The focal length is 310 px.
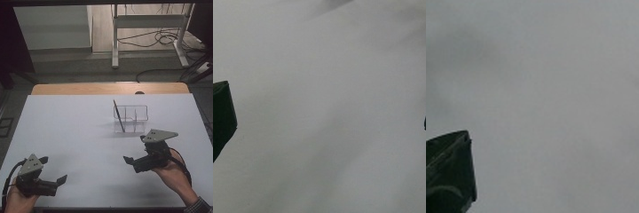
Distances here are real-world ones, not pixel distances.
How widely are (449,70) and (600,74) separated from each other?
153 millimetres

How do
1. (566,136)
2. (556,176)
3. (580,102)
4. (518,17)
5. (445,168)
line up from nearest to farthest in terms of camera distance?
(445,168) < (556,176) < (566,136) < (580,102) < (518,17)

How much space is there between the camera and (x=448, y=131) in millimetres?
283

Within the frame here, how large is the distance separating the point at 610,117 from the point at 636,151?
0.132ft

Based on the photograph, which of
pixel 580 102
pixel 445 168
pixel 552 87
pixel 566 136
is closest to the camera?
pixel 445 168

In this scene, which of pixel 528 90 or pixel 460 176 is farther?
pixel 528 90

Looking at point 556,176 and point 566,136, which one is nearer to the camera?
point 556,176

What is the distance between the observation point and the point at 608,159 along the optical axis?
22.7 cm

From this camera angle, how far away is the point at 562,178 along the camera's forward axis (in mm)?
226

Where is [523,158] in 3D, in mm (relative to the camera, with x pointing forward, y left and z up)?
(246, 6, -41)

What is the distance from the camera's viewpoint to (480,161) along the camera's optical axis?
0.25m

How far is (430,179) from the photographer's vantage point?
0.07 m

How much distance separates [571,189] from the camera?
0.22 metres

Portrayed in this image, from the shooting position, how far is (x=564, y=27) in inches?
13.69

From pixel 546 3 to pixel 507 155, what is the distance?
21.5cm

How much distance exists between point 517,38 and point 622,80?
5.13 inches

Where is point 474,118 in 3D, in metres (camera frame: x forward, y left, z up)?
(0.286, 0.049, -0.011)

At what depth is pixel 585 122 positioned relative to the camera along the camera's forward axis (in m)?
0.26

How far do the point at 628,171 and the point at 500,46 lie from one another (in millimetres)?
200

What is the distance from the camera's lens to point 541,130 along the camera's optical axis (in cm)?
26.0

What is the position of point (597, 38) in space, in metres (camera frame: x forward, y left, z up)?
(0.324, -0.068, 0.071)

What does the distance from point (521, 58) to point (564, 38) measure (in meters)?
0.05

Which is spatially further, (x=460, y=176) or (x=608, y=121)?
(x=608, y=121)
